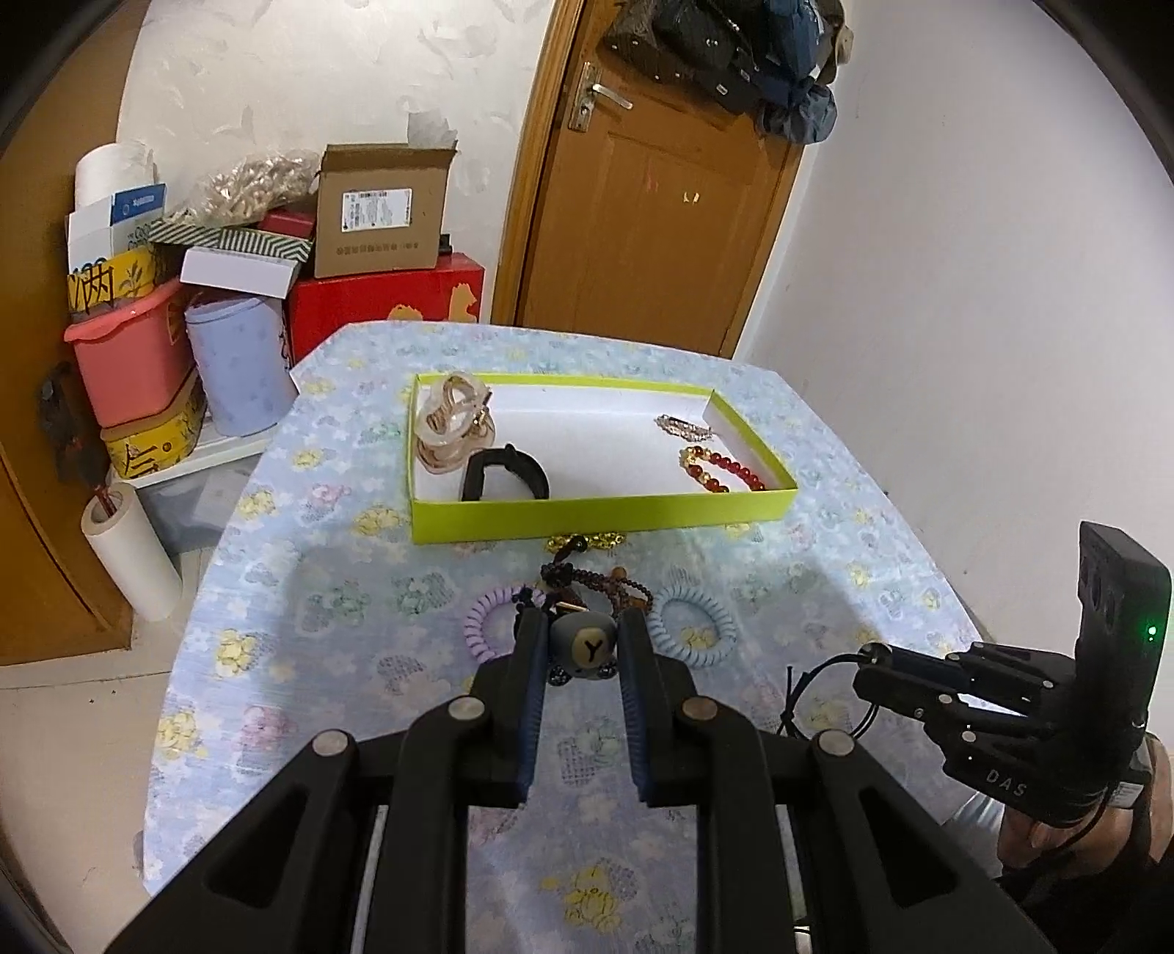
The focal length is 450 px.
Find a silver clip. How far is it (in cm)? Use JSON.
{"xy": [683, 426], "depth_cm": 39.7}
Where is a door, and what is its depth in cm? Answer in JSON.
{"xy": [646, 221], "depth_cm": 100.8}
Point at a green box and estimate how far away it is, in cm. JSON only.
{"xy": [588, 514], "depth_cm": 26.6}
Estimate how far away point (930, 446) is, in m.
1.020
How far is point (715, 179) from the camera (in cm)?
99.0
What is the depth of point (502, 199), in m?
0.848
